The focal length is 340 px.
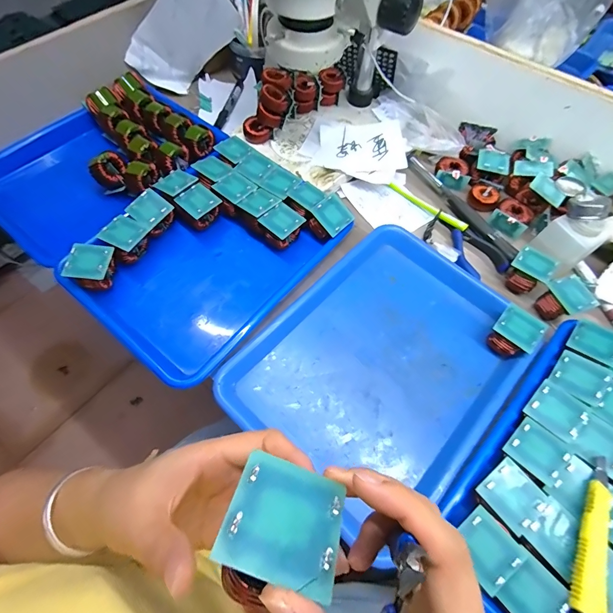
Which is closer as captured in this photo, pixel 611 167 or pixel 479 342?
pixel 479 342

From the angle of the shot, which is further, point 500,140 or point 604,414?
point 500,140

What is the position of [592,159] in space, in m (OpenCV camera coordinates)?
(0.440, -0.226, 0.520)

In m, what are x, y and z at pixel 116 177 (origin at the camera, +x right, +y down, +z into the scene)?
(-0.278, -0.189, 0.495)

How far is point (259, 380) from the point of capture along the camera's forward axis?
391 mm

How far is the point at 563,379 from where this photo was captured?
0.362m

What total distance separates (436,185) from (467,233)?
100mm

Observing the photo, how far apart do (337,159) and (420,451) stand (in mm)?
435

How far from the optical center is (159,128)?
0.552 m

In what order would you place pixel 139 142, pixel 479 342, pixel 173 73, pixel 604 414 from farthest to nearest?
pixel 173 73 > pixel 139 142 > pixel 479 342 > pixel 604 414

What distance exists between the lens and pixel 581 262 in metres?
0.473

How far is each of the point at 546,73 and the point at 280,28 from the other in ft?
1.312

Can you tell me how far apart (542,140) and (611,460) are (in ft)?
1.545

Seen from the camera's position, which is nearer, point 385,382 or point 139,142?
point 385,382

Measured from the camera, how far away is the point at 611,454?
323 millimetres

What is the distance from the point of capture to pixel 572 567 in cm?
27.7

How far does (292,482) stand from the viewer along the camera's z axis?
0.149m

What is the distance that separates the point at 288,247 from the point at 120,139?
1.093 feet

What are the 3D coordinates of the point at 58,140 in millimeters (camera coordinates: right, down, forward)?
(-409, -274, 557)

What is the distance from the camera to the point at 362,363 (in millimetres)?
409

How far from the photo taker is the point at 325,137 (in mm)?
554

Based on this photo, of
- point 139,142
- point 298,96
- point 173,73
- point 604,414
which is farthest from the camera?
point 173,73

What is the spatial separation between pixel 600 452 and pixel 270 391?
331mm
